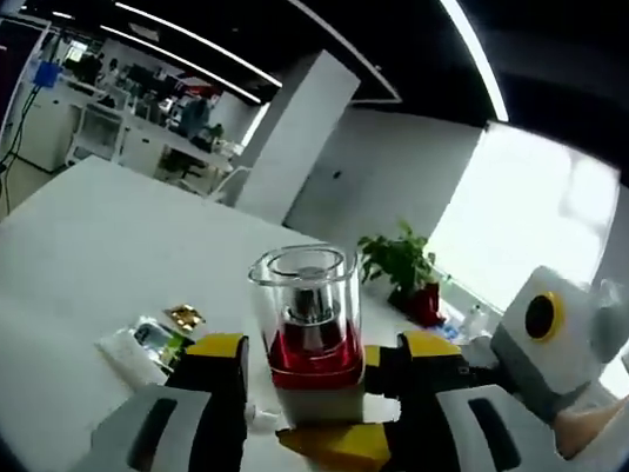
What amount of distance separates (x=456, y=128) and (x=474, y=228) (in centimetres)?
126.3

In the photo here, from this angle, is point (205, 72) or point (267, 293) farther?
point (205, 72)

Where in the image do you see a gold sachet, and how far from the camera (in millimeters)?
(186, 317), 404 millimeters

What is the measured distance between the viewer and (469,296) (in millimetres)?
2019

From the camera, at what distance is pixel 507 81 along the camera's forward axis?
5.127 feet

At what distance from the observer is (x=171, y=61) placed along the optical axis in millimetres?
3529

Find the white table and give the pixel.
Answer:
(84, 246)

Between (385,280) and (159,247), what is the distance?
89.4 centimetres

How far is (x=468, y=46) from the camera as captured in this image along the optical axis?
1181 mm

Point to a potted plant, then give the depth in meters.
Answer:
(407,264), 1.001 meters

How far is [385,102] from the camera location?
332.1cm

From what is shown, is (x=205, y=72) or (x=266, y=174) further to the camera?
(x=205, y=72)

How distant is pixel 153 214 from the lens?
674 millimetres

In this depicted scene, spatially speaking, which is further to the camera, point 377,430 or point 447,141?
point 447,141

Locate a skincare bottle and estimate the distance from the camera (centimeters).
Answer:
(313, 293), 8.1 centimeters

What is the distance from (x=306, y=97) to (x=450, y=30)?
6.125 feet

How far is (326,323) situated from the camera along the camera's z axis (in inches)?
3.31

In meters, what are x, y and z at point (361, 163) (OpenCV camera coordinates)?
(0.666, -1.033, 3.396)

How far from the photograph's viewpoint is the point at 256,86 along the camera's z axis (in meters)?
4.800

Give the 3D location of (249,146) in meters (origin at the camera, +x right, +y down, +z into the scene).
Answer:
(-0.855, -1.157, 3.038)

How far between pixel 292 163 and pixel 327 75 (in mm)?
1225
